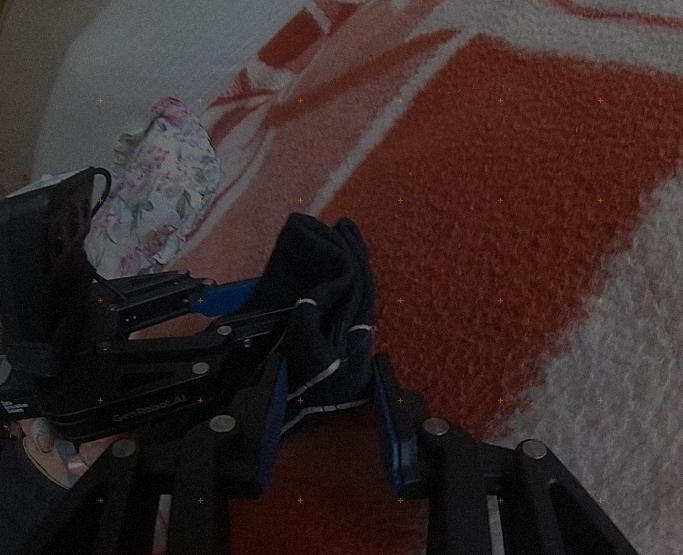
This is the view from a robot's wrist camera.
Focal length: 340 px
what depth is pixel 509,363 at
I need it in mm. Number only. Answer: 93
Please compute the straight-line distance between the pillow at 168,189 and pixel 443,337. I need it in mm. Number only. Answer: 504
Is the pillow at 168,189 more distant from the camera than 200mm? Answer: yes
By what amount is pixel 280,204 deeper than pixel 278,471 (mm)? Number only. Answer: 124
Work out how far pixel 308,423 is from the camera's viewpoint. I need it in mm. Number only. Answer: 148
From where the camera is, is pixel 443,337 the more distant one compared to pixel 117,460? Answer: yes
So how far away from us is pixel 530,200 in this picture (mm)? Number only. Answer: 105
